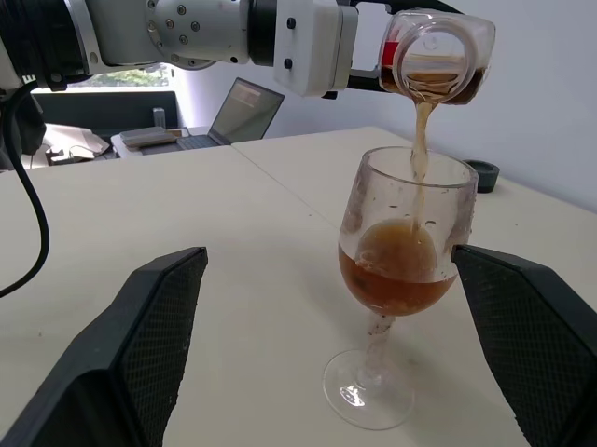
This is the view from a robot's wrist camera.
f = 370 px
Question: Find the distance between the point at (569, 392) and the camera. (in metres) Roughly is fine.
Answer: 0.06 m

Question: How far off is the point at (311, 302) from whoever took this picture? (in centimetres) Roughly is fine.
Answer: 33 cm

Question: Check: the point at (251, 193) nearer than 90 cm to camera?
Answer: Yes

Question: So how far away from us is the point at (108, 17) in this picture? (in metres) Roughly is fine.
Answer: 0.21 m

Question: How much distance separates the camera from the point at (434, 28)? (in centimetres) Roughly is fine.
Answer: 16 cm

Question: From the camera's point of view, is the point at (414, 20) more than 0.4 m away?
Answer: No

